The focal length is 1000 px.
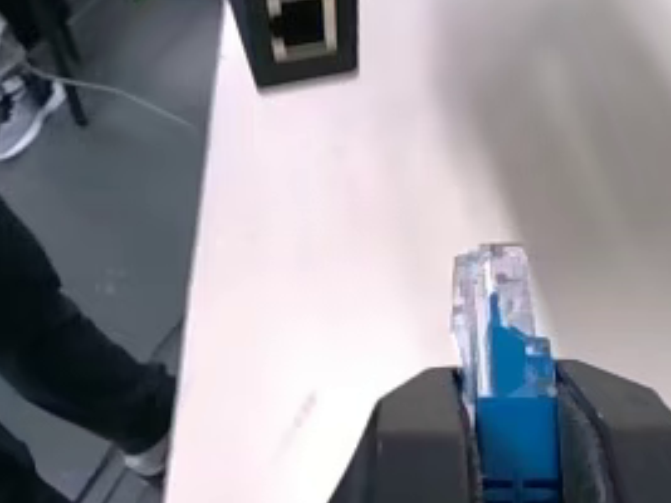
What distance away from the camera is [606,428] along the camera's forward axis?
77mm

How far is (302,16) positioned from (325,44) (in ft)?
0.056

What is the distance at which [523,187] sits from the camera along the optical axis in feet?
0.841

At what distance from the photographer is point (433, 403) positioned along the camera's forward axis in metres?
0.085

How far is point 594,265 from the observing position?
8.98 inches

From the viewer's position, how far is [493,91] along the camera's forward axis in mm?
288

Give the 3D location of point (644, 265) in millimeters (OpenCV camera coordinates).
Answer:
(70, 3, 221)

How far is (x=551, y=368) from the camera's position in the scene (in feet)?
0.292

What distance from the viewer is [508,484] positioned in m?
0.082

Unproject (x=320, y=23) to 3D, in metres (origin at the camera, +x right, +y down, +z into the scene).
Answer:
(-0.002, -0.041, 0.184)

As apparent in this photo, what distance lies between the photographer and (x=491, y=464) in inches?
3.24

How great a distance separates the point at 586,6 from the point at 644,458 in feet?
0.790

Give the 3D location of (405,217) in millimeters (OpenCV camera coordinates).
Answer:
(19, -9, 271)

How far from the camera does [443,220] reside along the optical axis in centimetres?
26.3
